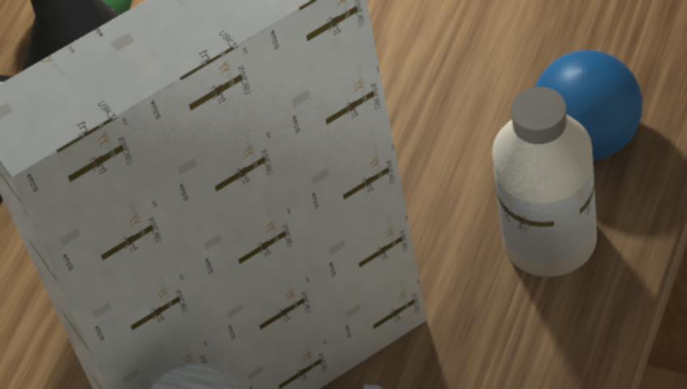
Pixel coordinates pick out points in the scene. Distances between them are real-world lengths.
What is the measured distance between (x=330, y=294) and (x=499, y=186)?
119mm

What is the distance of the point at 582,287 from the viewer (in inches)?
45.97

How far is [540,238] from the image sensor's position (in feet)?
3.749

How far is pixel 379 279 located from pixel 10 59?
35.7 cm

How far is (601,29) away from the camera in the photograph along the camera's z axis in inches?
50.30

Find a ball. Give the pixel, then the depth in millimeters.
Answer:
(597, 96), 1169 millimeters

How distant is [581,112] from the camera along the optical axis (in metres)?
1.170

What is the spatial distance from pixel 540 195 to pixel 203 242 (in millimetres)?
215

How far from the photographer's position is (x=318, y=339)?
43.85 inches

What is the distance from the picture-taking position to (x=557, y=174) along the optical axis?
1101 millimetres

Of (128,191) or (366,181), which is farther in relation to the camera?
(366,181)

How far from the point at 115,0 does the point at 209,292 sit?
12.98 inches

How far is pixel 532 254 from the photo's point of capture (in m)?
1.159

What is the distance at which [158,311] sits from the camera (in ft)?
3.310

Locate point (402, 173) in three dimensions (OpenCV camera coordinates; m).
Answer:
(0.036, -0.013, 1.233)

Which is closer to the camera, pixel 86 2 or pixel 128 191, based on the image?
pixel 128 191

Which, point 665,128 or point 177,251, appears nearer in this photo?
point 177,251

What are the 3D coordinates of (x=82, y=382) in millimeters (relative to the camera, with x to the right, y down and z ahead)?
(-154, 111, 1176)
